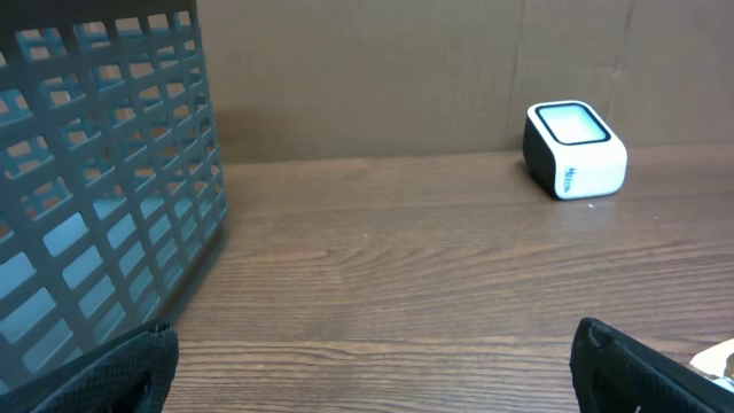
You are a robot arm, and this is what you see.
Q1. What forward distance along the tool axis separates the fingertips from the basket seen at [112, 201]? A rough figure will do. Write numbers in words.
A1. One hundred fifty-one millimetres

Q2. Where does the basket seen at [112, 201] sit laterally compared with the fingertips? A rough figure will do. Write numbers in words.
A2. Left: one hundred sixty-nine millimetres

